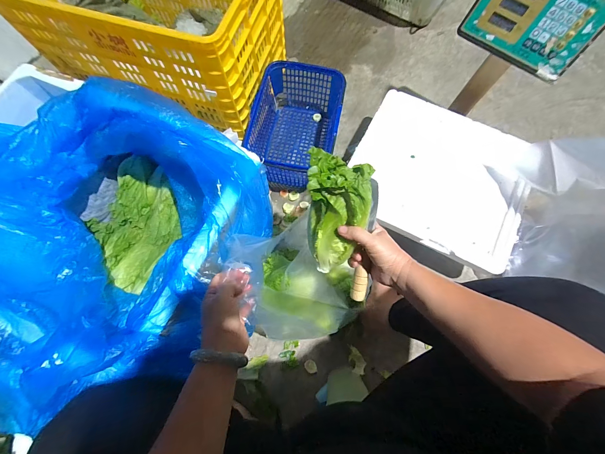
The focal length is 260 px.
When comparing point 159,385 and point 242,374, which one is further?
point 242,374

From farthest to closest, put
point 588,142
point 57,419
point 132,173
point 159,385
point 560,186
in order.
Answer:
point 132,173
point 560,186
point 588,142
point 159,385
point 57,419

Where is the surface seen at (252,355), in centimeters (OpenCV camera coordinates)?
(-12.9, 33.2, 66.9)

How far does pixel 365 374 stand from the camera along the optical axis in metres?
0.658

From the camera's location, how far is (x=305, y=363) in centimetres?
66.5

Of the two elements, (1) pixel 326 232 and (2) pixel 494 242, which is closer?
(1) pixel 326 232

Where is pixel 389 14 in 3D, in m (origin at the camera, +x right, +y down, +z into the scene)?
(0.348, -0.848, 1.035)

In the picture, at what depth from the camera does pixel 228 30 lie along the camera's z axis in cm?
54.2

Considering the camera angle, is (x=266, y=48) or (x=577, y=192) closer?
(x=577, y=192)

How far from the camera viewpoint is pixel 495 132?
0.728 m

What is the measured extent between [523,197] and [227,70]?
79.3 cm

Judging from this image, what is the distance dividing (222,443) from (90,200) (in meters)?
0.710

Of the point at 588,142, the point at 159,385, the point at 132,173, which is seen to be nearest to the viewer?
the point at 159,385

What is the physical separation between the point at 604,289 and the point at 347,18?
47.05 inches

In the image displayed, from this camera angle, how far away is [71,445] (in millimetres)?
313

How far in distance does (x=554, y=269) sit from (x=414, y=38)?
0.940 m

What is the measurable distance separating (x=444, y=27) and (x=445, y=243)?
37.80 inches

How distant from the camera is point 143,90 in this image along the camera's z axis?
48.3cm

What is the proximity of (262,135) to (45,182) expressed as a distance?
1.801ft

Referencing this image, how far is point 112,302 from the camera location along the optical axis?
571mm

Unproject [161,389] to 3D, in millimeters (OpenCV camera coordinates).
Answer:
(-224, 259, 413)

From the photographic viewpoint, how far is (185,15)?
87.3cm

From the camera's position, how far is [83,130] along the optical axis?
0.557 meters
